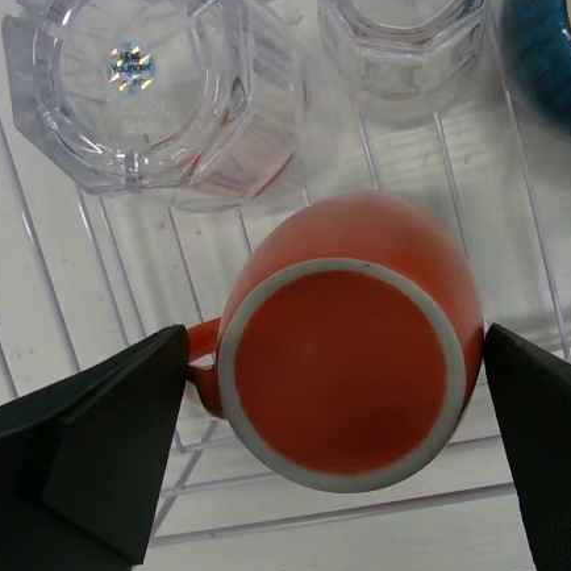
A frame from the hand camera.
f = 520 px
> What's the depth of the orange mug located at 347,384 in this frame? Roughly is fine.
116 mm
